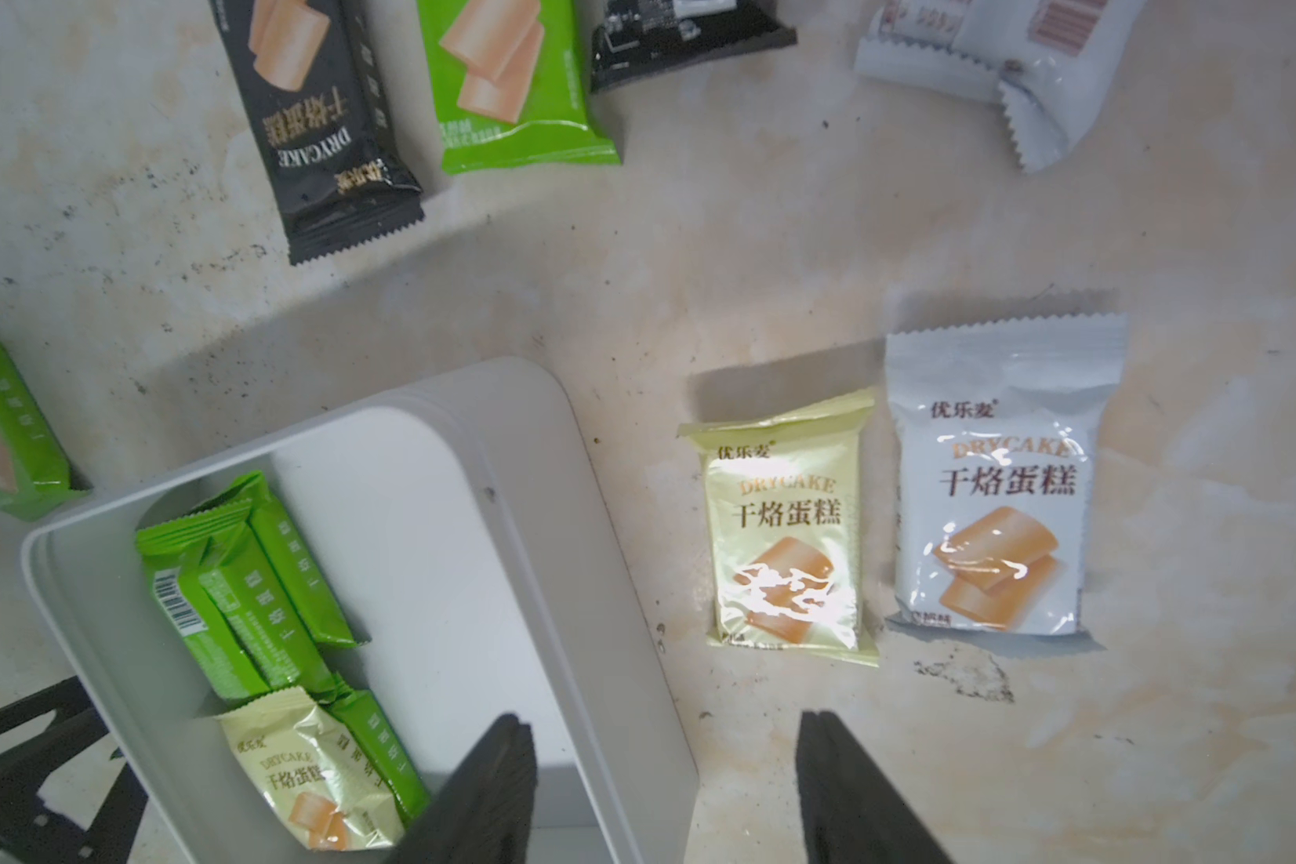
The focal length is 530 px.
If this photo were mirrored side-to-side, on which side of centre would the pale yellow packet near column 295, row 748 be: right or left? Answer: right
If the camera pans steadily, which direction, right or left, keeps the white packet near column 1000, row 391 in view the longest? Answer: right
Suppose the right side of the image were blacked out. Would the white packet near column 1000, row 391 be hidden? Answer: yes
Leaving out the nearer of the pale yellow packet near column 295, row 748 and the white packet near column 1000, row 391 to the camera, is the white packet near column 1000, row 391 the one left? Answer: no
